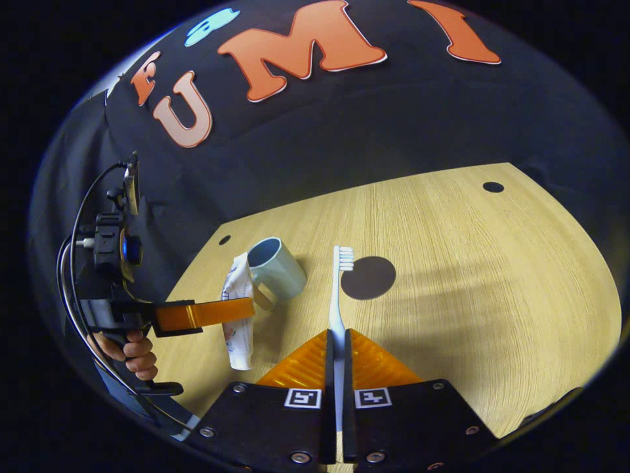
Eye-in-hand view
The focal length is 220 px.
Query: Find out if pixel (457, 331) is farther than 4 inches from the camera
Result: yes
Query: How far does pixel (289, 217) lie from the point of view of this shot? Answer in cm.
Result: Roughly 57.7 centimetres.
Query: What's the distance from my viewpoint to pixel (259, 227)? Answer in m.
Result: 0.604 metres.
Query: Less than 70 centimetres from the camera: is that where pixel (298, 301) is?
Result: yes
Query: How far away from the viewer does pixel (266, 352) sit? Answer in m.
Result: I'd estimate 0.265 metres.
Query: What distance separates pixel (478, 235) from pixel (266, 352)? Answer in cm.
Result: 38.9 centimetres
